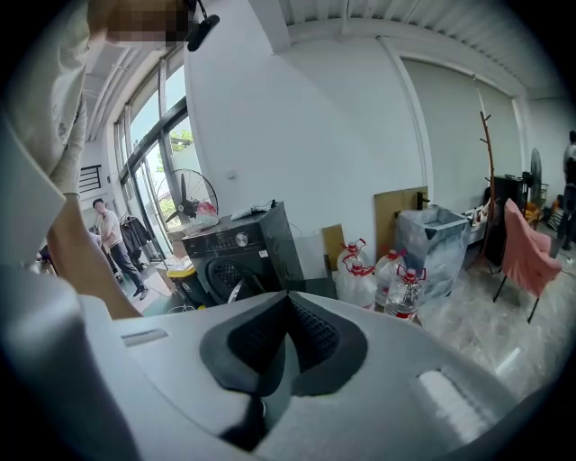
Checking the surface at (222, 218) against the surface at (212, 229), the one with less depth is the surface at (212, 229).
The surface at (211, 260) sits 70.0 centimeters from the camera.
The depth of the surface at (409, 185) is 100.3 centimeters.
